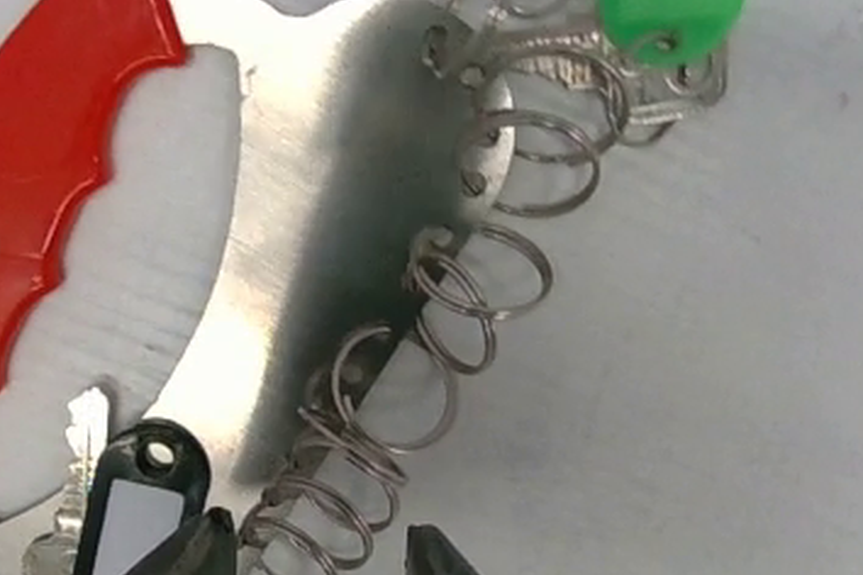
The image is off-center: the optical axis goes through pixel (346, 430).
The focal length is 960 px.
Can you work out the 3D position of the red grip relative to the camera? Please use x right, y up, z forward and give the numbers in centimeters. (-5.8, 4.7, 16.8)
